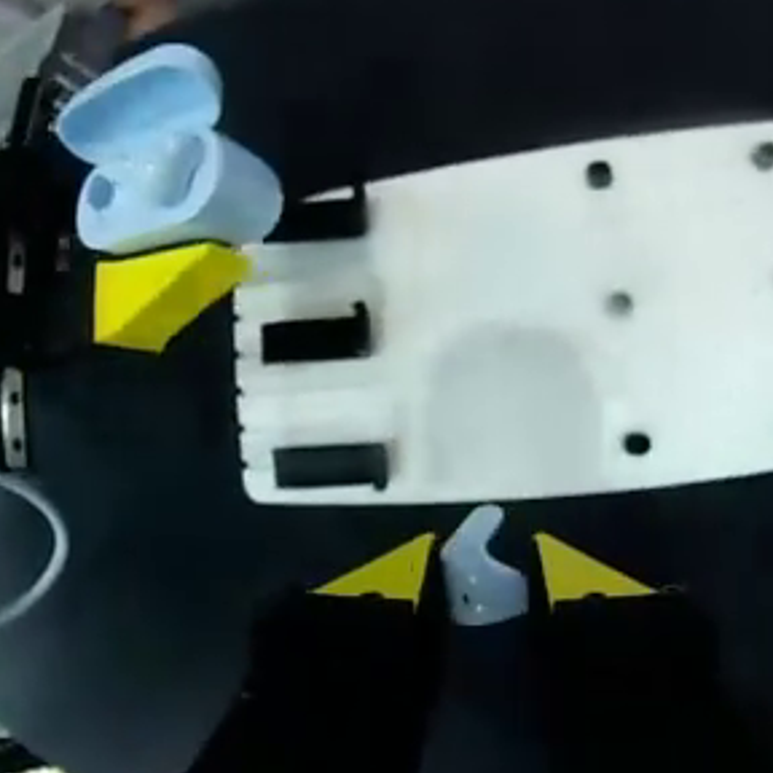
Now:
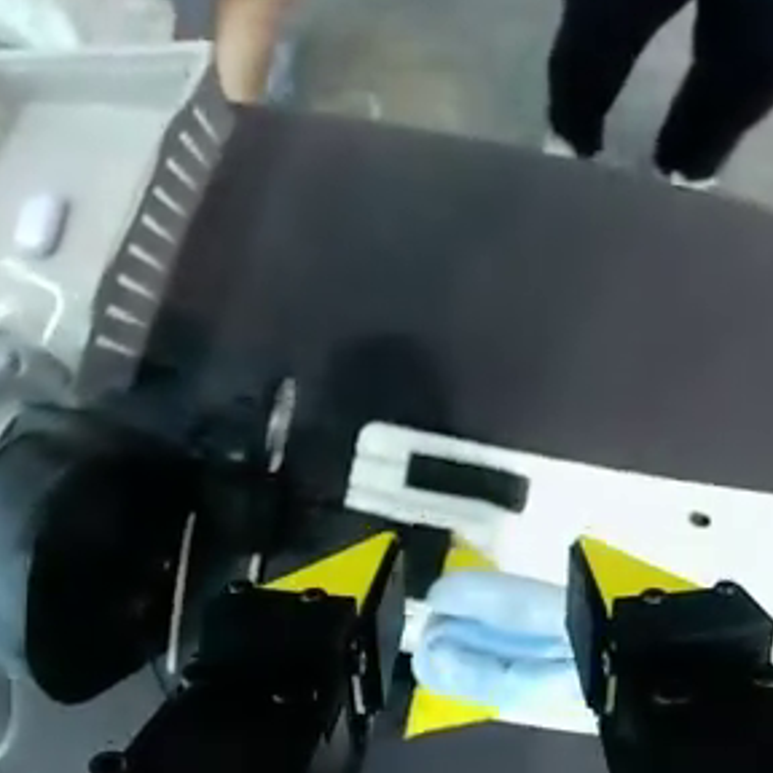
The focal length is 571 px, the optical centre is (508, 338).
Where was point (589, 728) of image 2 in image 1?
[562, 494]
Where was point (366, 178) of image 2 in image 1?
[212, 41]
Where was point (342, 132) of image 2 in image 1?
[190, 23]
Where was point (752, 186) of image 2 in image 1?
hidden
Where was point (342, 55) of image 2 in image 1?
hidden
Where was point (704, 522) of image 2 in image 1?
[605, 174]
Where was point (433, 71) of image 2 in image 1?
hidden
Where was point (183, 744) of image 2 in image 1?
on the gripper
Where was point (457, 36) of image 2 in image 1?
out of view
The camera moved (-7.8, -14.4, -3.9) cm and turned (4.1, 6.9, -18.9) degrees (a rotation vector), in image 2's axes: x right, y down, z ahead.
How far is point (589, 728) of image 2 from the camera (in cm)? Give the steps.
In image 1: (562, 494)
Lens distortion: too large to triangulate
Estimated depth ≈ 27.2 cm
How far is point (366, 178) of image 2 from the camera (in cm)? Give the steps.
In image 1: (212, 41)
Lens distortion: too large to triangulate
Estimated depth ≈ 35.3 cm
